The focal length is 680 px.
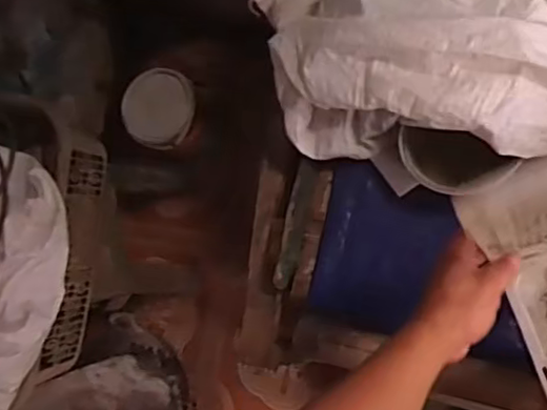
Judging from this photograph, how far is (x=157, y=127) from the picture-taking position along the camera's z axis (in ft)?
5.11

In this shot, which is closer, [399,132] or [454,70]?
[454,70]

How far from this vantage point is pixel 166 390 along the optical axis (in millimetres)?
1594

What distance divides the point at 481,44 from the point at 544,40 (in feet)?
0.24

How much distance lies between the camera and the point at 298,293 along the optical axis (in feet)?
3.24

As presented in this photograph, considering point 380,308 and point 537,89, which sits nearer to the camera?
point 537,89

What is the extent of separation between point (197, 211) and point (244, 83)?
0.32m

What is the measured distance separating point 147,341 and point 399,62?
1.05 meters

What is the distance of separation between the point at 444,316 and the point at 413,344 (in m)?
0.04

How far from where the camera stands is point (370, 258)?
945 mm

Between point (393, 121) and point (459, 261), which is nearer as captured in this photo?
point (459, 261)

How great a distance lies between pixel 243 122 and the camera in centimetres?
162.6

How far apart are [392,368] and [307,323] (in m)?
0.44

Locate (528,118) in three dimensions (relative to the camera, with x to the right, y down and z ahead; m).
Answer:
(0.294, -0.100, 0.775)

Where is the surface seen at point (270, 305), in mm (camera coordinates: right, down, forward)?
(-2, 151, 1017)

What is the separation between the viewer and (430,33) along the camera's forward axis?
2.509ft

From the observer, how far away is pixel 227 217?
1.64 metres

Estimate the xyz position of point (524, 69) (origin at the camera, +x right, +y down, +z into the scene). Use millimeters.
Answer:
(290, -155, 777)

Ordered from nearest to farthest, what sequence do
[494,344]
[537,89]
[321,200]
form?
[537,89] → [494,344] → [321,200]

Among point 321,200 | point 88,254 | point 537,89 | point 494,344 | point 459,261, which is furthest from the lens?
point 88,254

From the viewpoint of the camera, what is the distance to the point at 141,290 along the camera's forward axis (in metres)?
1.44

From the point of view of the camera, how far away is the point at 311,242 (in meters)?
0.98

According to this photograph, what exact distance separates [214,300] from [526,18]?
41.86 inches
